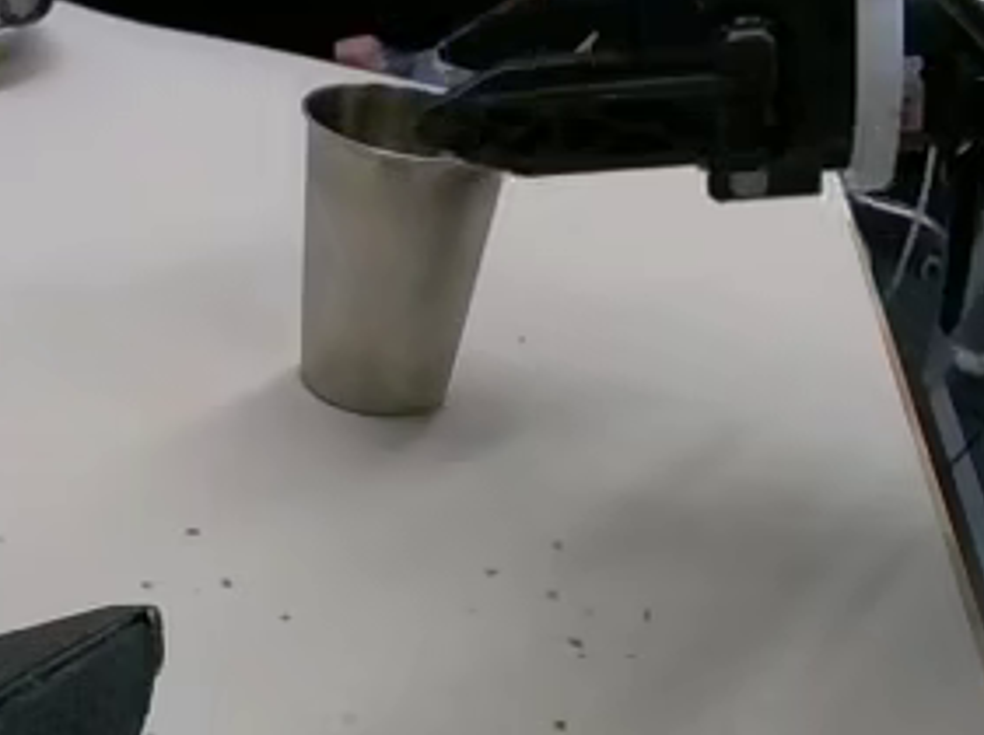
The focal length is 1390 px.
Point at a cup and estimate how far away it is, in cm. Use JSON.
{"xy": [400, 215], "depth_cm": 38.1}
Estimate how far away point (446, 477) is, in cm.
39.1
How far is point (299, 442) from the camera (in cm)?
39.6
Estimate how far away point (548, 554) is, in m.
0.370
